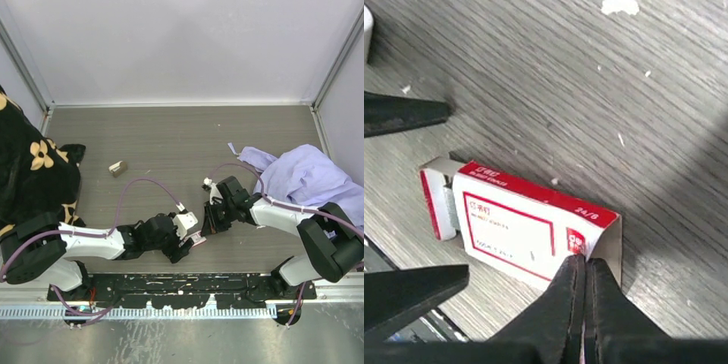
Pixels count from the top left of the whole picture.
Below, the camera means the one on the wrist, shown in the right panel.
- distance from camera to the spot at (551, 44): 0.139 m
- the box located at (523, 225) range from camera: 0.160 m
- the spot at (514, 134) depth from viewpoint: 0.164 m
- more distant: the spot at (557, 90) or the spot at (499, 297): the spot at (499, 297)
